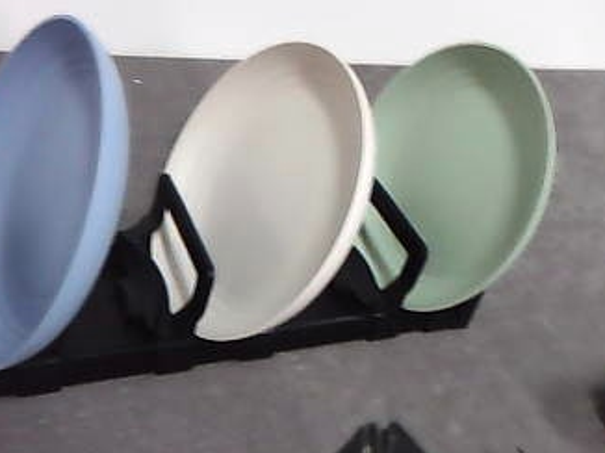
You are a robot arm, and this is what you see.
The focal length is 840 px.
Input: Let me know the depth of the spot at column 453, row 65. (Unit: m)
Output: 0.63
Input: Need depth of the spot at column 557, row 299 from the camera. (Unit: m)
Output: 0.70
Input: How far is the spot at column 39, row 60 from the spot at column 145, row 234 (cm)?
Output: 14
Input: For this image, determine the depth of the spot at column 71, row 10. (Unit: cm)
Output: 81
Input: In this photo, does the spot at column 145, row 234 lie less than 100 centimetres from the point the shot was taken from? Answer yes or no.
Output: Yes.
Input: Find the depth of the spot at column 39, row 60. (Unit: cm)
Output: 52
